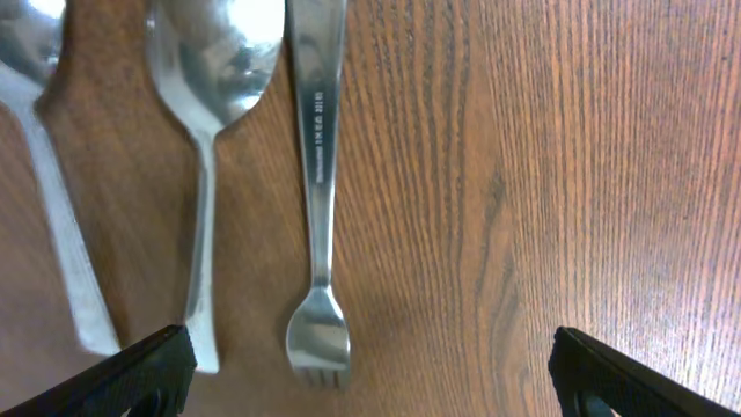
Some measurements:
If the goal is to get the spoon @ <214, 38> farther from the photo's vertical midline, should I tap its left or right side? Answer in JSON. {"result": "right"}
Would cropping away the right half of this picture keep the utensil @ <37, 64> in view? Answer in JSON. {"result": "yes"}
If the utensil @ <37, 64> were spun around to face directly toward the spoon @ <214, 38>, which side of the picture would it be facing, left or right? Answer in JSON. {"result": "right"}
